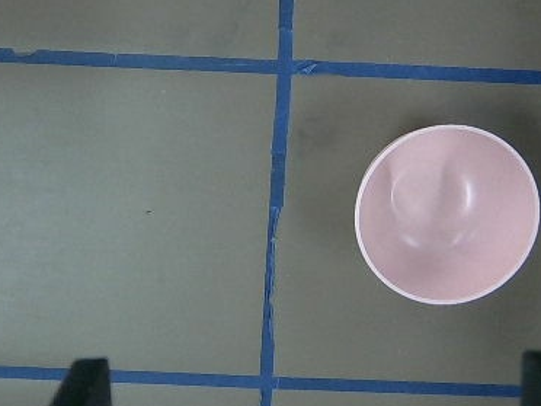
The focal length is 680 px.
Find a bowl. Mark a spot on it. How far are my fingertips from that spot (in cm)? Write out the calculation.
Where the fingertips would meet: pixel (312, 370), depth ≈ 16.0 cm
Bowl: pixel (448, 201), depth ≈ 49.5 cm
Forward = object depth - fingertip depth = 49.5 - 16.0 = 33.5 cm
Right of the fingertips ≈ 12.5 cm
Down from the fingertips ≈ -0.3 cm
Straight-line distance = sqrt(forward^2 + right^2 + down^2) = sqrt(33.5^2 + 12.5^2 + (-0.3)^2) = 35.8 cm
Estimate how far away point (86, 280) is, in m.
0.50
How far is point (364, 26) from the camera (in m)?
0.47
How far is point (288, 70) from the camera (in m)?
0.48
